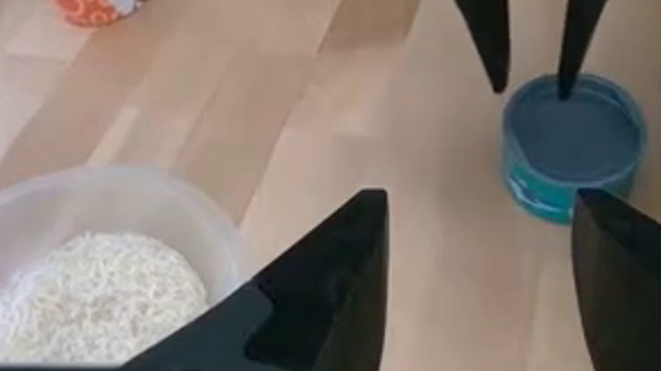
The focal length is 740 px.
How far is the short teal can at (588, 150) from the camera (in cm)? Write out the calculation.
Real size ≈ 6.2 cm
Edges: (503, 150), (644, 150)
Apparent size = 644 − 503 = 141 px
Distance = focal length × real size / apparent size = 740 × 6.2 / 141 = 32.5 cm
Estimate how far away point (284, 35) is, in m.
0.430
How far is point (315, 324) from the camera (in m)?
0.065
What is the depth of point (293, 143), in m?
0.377
